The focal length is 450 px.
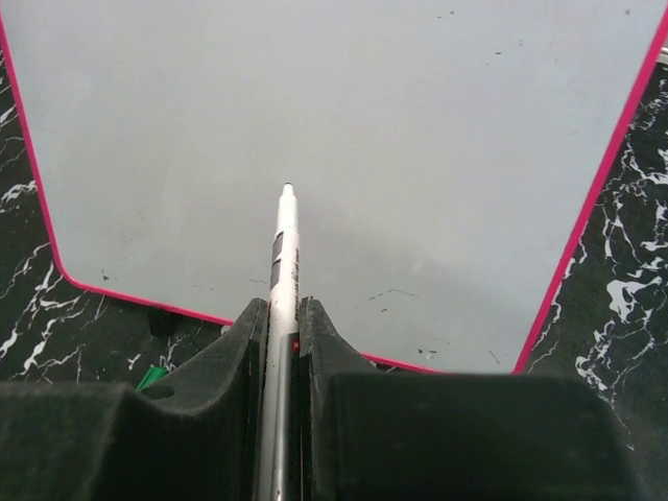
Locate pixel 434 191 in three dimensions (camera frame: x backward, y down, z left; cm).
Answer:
(-30.0, -3.8, -6.5)

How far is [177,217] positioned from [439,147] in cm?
20.6

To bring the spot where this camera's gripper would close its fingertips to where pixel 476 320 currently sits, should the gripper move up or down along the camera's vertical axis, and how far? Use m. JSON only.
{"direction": "down", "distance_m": 0.033}

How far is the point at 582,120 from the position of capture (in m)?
0.261

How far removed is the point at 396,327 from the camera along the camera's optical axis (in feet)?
1.178

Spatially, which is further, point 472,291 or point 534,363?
point 534,363

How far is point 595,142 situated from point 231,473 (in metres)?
0.272

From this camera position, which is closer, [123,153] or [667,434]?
[123,153]

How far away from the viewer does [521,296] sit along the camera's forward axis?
0.323 metres

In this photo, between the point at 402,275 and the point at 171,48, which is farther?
the point at 402,275

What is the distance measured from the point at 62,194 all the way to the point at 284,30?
23.9 centimetres

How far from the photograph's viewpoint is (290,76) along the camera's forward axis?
283 mm

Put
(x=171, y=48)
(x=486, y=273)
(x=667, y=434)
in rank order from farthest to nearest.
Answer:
1. (x=667, y=434)
2. (x=486, y=273)
3. (x=171, y=48)

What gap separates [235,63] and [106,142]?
126 millimetres

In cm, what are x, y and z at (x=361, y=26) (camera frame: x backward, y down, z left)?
(-26.1, -12.9, -1.6)

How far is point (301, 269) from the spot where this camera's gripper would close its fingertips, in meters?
0.204

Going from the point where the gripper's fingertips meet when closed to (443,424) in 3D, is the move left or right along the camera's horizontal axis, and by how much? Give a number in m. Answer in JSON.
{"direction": "right", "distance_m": 0.024}

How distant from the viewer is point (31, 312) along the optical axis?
0.440 metres

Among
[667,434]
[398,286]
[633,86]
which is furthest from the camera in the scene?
[667,434]

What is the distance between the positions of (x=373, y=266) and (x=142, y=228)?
0.193 metres

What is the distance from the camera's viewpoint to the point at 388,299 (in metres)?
0.349

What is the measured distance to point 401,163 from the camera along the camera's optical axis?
296 mm

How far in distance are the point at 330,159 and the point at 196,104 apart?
0.099 m

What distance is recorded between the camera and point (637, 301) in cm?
41.6

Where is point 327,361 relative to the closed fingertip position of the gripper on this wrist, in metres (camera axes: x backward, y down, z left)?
(0.058, 0.003, -0.015)

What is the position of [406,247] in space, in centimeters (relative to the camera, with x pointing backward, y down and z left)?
(-32.4, -0.2, -5.1)

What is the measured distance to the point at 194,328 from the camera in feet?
1.398
